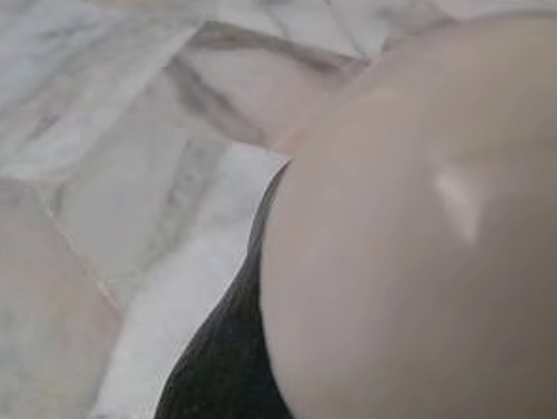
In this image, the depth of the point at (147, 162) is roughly 109 centimetres.
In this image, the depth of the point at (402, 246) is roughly 6 centimetres.
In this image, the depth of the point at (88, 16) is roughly 131 centimetres.
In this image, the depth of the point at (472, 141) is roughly 6 centimetres.
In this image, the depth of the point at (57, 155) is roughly 111 centimetres.
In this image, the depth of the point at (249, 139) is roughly 109 centimetres.
